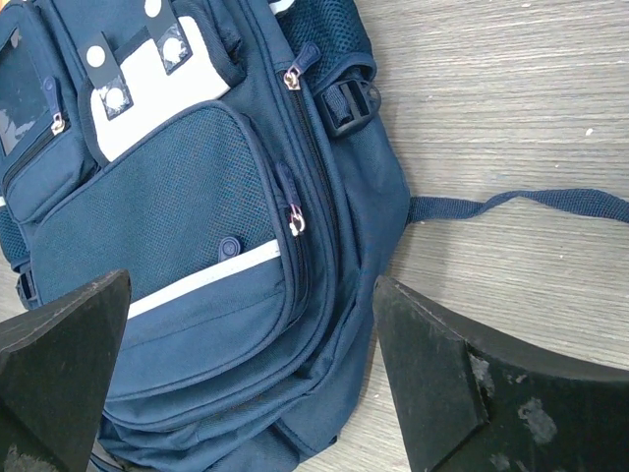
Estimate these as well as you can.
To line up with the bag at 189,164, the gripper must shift left.
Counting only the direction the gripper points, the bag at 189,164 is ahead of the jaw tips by 123 millimeters.
